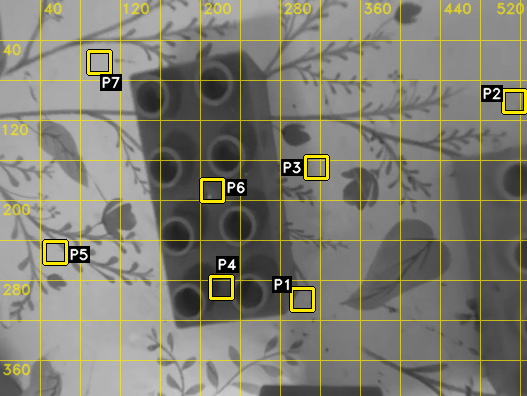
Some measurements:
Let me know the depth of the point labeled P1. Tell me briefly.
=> 0.115 metres.
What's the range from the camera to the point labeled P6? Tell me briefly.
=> Around 0.102 metres.
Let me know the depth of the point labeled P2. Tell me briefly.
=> Roughly 0.098 metres from the viewpoint.
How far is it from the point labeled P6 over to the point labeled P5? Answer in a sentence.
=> It's about 0.067 metres.
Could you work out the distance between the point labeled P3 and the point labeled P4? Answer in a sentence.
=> My estimate is 0.043 metres.
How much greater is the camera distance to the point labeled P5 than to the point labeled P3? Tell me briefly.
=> Just about 0.023 metres.
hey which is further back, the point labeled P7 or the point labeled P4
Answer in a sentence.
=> The point labeled P7, it's more distant.
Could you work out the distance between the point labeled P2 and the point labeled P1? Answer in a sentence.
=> It comes to 0.082 metres.
